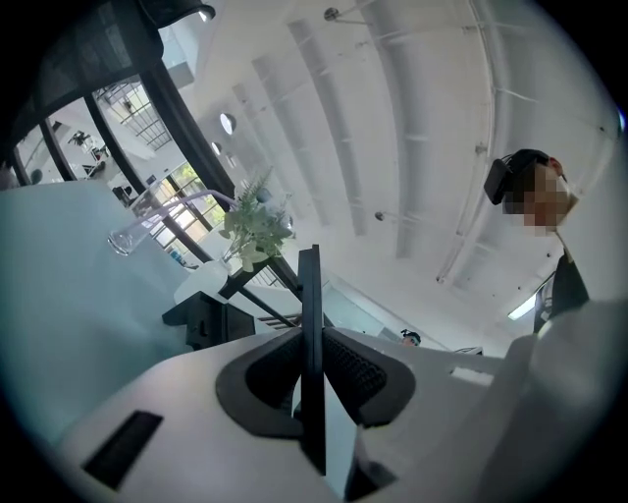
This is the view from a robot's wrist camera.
Prompt: Could you work out the distance between the point at 428,221 and the point at 183,217, in centimeters? Spell it out.
Response: Eight hundred thirty-two centimetres.

Prompt: Give the depth of the point at 365,175 relative to the camera. I need it in centimeters. Spell it out.
Response: Two hundred ninety-five centimetres.

Prompt: Check whether the distance from the camera to the point at 183,217 exceeds 400 centimetres. Answer yes or no.
Response: Yes.

Prompt: Tell me the distance from the viewpoint to the point at 428,221. I need it in centimeters. Spell it out.
Response: Two hundred forty-three centimetres.

Prompt: how far between the point at 363,121 and the point at 335,228
I need it in centimeters. Spell it out.
Response: Three hundred thirty-five centimetres.

Prompt: Does the point at 363,121 lie beyond 500 centimetres of the camera? Answer yes or no.
Response: No.

Prompt: the point at 318,167 further than 300 centimetres from cam
Answer yes or no.
Response: Yes.

Prompt: How far away from the viewer does the point at 335,228 sit, in centimeters? Spell it out.
Response: Five hundred six centimetres.

